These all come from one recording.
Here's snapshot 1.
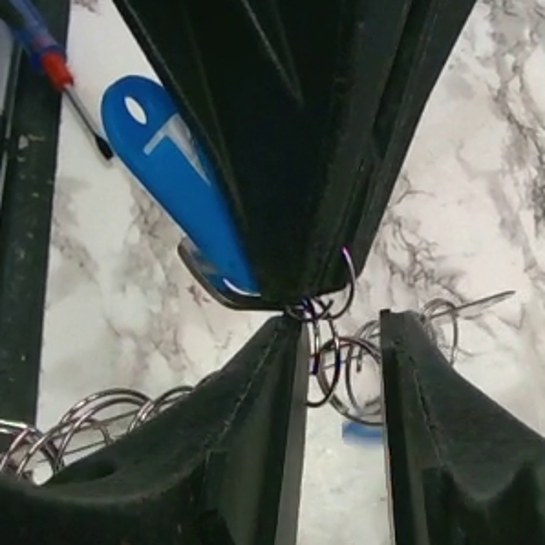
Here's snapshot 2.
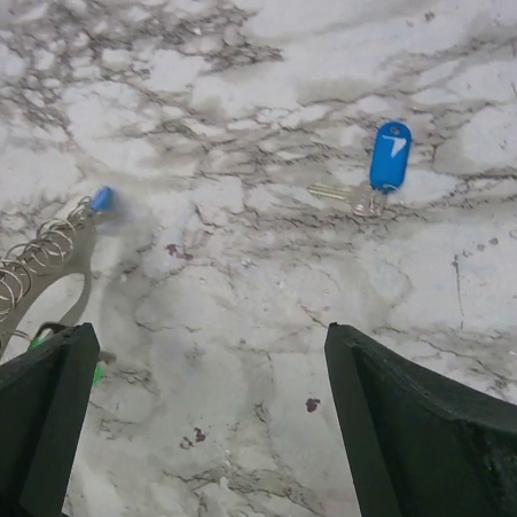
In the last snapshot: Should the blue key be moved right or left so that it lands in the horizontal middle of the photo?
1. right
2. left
2. left
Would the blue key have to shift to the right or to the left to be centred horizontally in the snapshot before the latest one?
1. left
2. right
2. right
